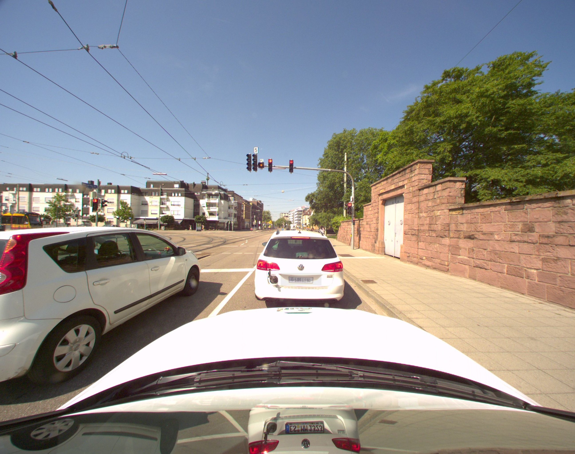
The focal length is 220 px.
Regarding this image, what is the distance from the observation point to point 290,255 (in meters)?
3.81

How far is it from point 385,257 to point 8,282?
1107cm

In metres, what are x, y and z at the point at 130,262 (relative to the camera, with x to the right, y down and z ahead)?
(-2.31, 0.52, 3.10)

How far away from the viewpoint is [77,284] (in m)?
2.28

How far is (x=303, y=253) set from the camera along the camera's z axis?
3856mm

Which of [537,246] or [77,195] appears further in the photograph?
[77,195]

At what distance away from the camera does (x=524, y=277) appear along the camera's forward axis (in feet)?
14.2

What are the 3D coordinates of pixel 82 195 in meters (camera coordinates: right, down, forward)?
(-60.30, -8.56, 62.13)

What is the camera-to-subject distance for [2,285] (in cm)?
187

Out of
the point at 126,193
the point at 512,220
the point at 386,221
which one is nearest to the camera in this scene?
the point at 512,220

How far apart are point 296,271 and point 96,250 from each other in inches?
107

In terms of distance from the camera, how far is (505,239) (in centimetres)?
472

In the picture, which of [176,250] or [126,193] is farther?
[126,193]

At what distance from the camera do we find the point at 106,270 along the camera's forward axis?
2.66 metres

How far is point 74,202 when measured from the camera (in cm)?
6180

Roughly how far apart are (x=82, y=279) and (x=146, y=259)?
3.34 ft

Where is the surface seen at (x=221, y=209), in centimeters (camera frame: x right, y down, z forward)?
(-2329, -537, 7099)

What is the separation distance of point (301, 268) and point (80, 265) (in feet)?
9.15

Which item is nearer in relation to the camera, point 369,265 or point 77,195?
point 369,265

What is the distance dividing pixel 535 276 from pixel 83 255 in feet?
23.7

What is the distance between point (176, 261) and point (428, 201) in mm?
7743

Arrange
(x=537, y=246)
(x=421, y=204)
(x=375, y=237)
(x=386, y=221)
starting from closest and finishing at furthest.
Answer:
(x=537, y=246)
(x=421, y=204)
(x=386, y=221)
(x=375, y=237)

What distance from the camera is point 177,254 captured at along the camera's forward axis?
14.2 feet
